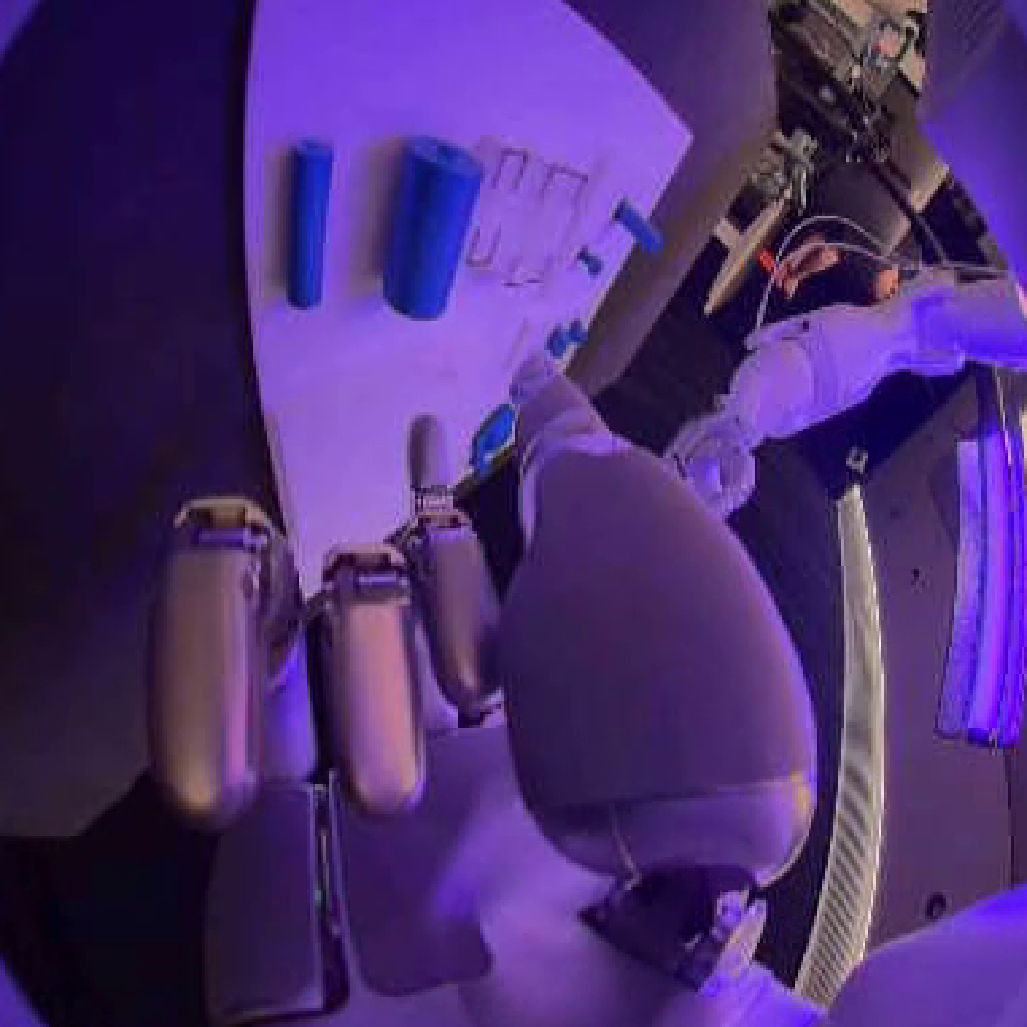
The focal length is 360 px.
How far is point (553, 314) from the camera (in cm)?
32.6
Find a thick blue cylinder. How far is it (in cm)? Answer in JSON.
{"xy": [440, 181], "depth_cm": 11.1}
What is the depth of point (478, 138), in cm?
13.7
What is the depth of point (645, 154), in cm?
24.0
